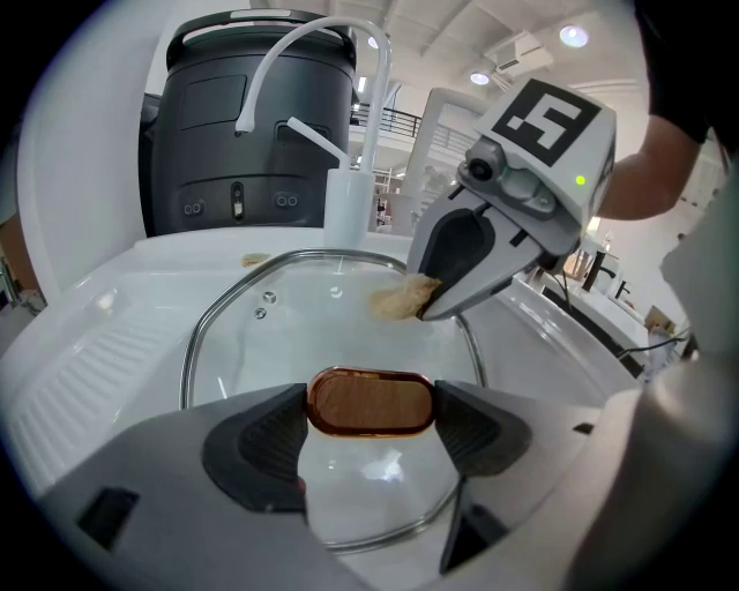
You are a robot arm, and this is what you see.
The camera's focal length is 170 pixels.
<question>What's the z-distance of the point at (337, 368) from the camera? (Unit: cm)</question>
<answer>8.3 cm</answer>
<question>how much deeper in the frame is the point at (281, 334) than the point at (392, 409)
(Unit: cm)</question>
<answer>15.6 cm</answer>
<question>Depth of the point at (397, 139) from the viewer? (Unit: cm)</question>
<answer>402.7 cm</answer>
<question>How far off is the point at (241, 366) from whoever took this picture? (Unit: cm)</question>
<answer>21.6 cm</answer>
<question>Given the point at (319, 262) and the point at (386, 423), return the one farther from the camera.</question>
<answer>The point at (319, 262)</answer>
